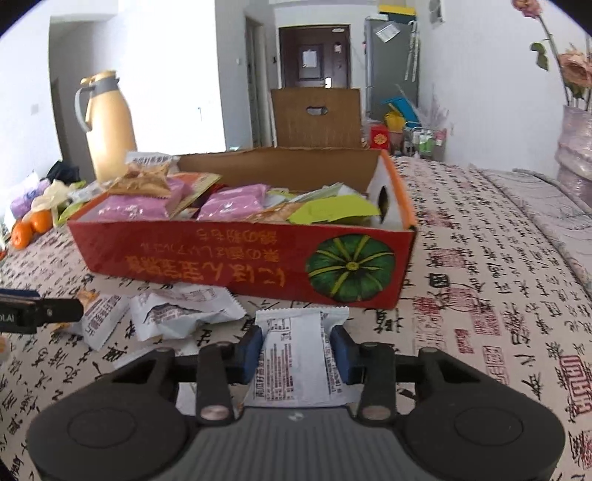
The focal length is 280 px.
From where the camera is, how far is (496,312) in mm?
185

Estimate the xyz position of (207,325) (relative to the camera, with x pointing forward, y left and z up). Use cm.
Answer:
(19.5, 6.7, -4.3)

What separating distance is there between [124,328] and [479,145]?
5.106ft

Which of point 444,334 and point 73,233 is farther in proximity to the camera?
point 73,233

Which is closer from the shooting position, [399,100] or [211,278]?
[211,278]

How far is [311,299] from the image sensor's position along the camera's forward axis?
207mm

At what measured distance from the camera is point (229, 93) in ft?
8.120

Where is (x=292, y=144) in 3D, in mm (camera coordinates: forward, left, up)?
(1085, 19, 521)

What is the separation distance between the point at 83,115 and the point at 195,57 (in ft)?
7.789

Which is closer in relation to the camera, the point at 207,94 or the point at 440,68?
the point at 440,68

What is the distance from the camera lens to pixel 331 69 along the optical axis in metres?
3.621

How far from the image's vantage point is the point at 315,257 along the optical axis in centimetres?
18.0

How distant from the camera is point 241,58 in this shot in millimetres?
2525

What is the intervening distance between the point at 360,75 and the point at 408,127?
2529 mm

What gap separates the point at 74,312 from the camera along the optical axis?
156 millimetres

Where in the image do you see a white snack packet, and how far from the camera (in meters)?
(296, 355), 0.120 meters

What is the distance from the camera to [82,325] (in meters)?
0.171

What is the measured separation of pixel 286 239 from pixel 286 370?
0.286 feet
